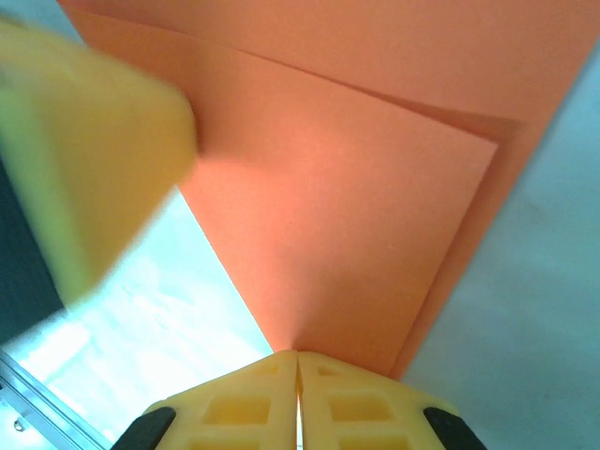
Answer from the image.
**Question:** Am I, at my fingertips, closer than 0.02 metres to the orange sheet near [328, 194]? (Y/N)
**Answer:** N.

